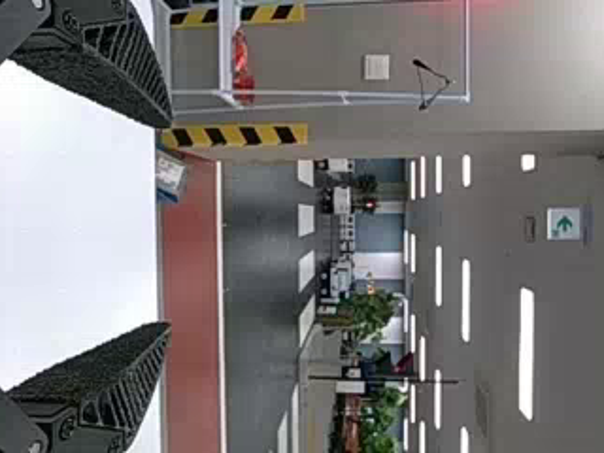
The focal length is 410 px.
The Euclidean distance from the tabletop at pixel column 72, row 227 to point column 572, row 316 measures 351 cm.
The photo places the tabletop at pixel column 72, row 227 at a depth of 44 cm.
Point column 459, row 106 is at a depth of 198 cm.
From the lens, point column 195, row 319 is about 285 cm away.
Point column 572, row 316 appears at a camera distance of 298 cm.
